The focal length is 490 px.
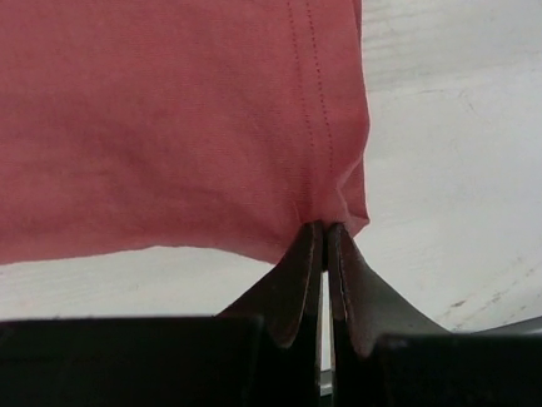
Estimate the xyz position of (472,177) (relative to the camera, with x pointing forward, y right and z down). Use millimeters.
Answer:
(240, 102, -13)

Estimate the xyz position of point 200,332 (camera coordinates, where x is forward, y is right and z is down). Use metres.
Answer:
(0.035, -0.005, 0.009)

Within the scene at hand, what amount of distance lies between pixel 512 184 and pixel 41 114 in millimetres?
221

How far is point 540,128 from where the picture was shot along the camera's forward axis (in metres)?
0.229

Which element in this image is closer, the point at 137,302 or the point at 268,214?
the point at 268,214

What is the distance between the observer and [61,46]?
0.184m

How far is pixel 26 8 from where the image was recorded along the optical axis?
0.175m

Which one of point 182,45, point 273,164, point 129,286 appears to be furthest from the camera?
point 129,286

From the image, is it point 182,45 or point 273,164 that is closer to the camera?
point 182,45

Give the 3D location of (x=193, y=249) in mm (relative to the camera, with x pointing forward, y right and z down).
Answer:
(243, -37, 22)

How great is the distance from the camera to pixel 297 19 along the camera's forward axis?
0.185m

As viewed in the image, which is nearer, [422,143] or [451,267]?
[422,143]

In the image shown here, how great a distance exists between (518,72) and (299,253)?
15.9 cm

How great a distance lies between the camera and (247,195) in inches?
8.61

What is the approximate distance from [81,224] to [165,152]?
0.051 meters

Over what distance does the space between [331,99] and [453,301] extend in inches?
6.29

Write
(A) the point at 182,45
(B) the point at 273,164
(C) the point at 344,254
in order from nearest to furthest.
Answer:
(C) the point at 344,254, (A) the point at 182,45, (B) the point at 273,164

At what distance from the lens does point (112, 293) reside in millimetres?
252

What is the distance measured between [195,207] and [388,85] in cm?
10.0

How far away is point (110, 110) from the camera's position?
0.652 feet

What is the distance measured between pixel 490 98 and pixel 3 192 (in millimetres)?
214

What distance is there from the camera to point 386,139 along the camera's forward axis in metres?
0.223

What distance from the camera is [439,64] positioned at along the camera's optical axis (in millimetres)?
205
